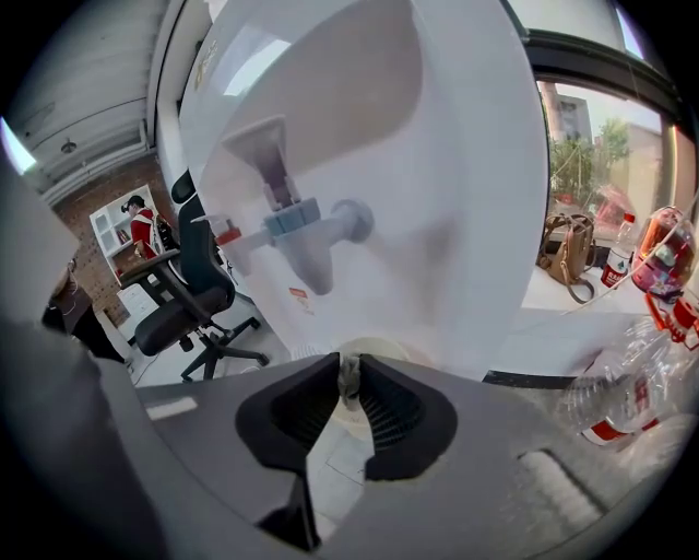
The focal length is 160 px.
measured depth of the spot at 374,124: 7 centimetres
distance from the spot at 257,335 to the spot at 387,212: 122 centimetres
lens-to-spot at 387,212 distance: 9 centimetres
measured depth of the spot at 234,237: 13 centimetres
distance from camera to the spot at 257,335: 102 centimetres
